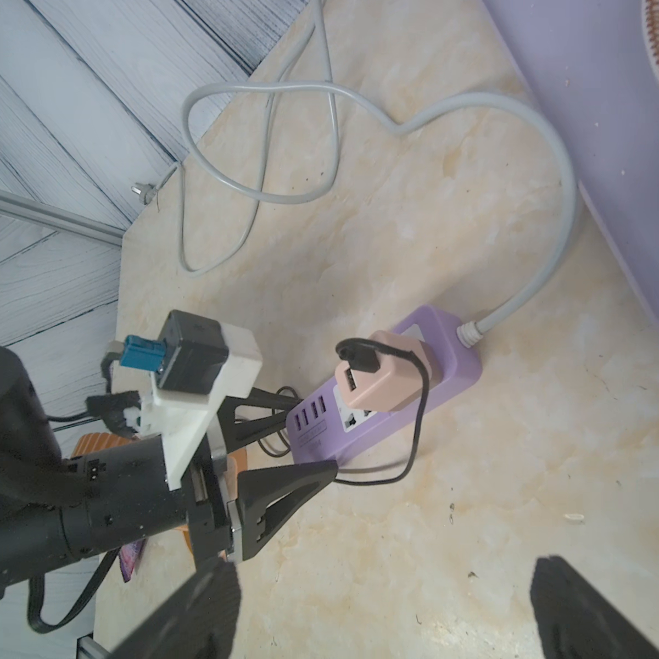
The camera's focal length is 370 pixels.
Please report the distance between the fingertips and the small pinkish-beige plug cube at (379,379). Give it in centimetres. A rough figure will do.
about 10 centimetres

